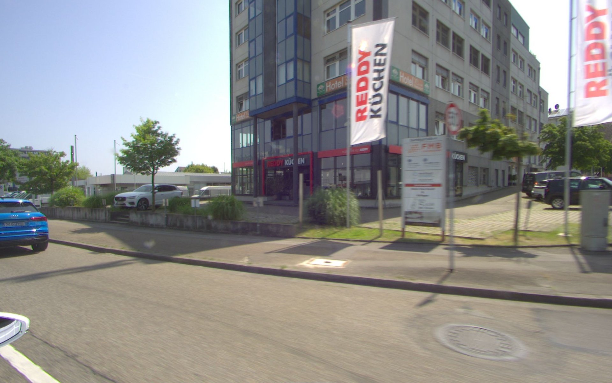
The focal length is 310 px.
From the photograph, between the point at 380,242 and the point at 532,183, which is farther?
the point at 532,183

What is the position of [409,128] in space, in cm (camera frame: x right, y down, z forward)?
(673, -434, 2045)

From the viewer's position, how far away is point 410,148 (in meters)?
9.25

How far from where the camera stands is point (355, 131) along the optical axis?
11.0m

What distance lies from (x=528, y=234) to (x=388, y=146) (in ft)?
34.9

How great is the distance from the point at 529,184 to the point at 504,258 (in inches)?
888

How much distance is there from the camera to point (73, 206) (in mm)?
21548

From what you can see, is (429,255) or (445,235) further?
(445,235)

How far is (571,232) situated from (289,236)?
8.50 meters

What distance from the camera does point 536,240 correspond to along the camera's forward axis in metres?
8.48

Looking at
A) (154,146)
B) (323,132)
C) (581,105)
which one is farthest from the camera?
(323,132)

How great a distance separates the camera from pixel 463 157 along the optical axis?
25568 millimetres

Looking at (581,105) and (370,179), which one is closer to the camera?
(581,105)

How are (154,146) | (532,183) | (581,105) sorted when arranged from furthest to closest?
(532,183) → (154,146) → (581,105)

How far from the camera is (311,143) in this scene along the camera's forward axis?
23.0 meters

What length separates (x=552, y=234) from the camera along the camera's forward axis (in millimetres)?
9124

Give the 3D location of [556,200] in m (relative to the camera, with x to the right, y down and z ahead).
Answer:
(13.67, 0.16, 17.09)

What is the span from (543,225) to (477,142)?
4.86 meters

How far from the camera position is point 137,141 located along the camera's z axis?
15.1 m

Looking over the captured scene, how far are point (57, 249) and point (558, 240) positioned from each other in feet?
46.7

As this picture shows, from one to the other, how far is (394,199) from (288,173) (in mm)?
11012

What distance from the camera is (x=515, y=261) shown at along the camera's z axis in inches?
254

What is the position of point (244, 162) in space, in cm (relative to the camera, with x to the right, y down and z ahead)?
(-596, -317, 2995)
